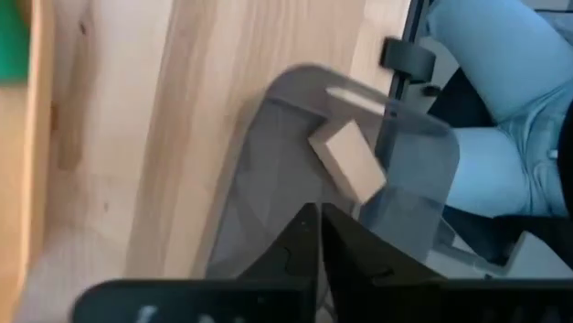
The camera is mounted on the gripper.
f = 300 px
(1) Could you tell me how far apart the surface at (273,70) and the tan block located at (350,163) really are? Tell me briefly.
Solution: Somewhere around 9 centimeters.
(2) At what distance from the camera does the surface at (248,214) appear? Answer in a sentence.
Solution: Its depth is about 23 centimeters.
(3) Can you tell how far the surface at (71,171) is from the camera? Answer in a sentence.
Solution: It's 18 centimeters away.
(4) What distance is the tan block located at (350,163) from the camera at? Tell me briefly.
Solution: Somewhere near 22 centimeters.
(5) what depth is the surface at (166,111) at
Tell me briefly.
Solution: 20 centimeters, roughly.
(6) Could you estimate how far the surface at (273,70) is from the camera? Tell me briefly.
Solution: About 22 centimeters.
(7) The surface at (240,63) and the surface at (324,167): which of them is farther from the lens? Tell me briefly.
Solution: The surface at (324,167), I'd say.
